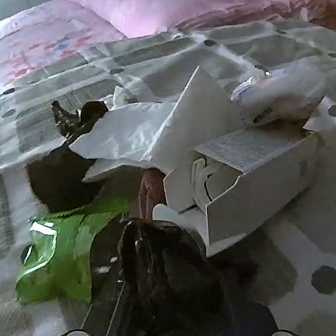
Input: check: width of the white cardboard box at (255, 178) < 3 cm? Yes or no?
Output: no
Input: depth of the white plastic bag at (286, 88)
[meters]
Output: about 0.159 m
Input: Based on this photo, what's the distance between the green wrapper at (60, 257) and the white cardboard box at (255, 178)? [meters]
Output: about 0.098 m
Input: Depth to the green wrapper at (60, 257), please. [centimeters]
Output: about 14.5 cm
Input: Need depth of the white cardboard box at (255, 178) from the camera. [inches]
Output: about 5.6 in
